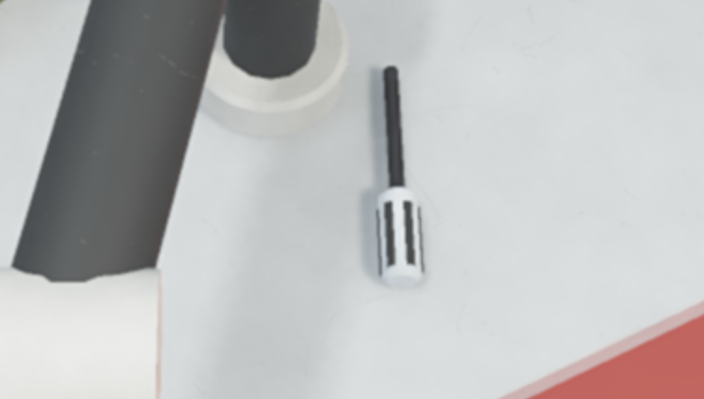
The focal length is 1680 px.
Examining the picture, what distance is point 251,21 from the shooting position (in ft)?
2.994

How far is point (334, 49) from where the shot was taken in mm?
974

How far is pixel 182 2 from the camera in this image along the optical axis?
660 millimetres

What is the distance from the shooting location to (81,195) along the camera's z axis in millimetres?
624
